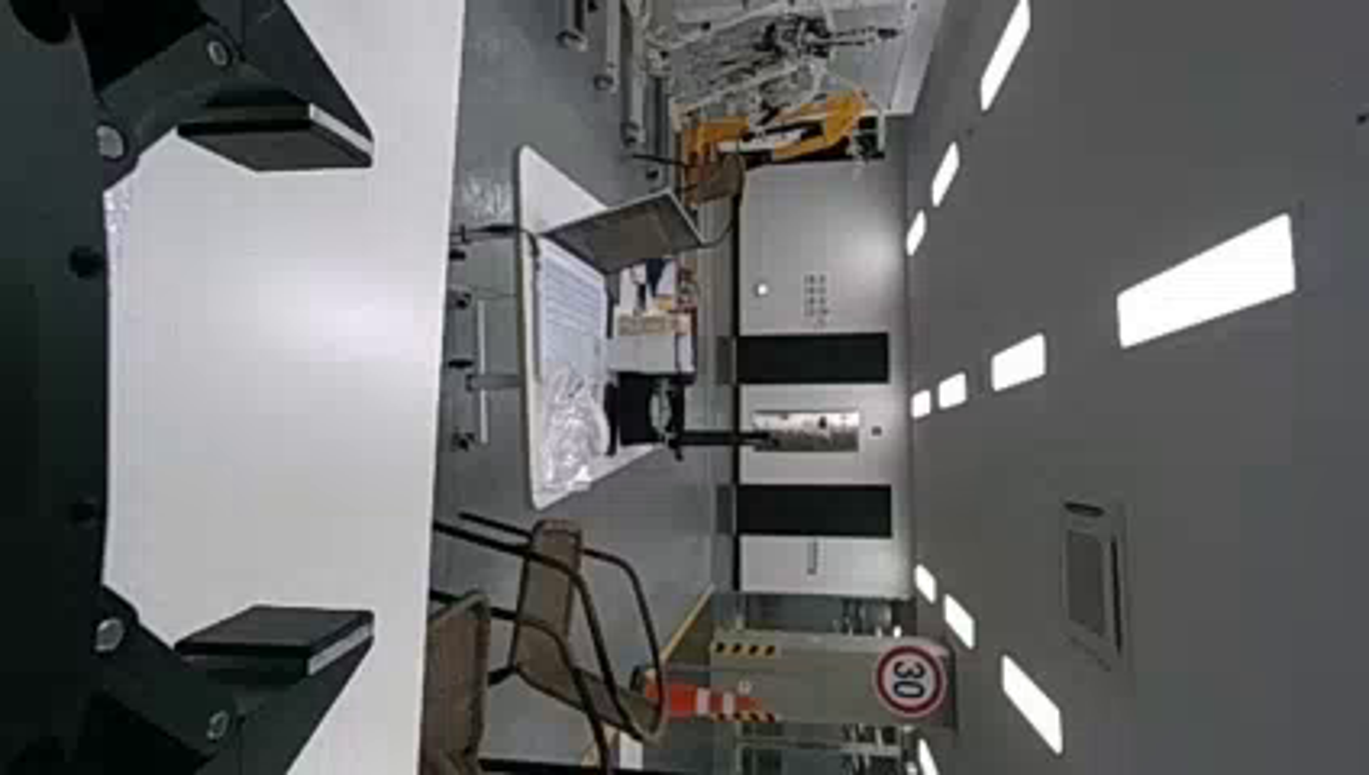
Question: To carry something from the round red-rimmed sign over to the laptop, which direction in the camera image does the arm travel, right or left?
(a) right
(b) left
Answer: b

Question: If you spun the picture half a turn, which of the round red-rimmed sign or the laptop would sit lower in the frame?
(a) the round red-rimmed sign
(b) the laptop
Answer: b

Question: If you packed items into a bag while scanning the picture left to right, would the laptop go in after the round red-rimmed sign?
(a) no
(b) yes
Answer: a

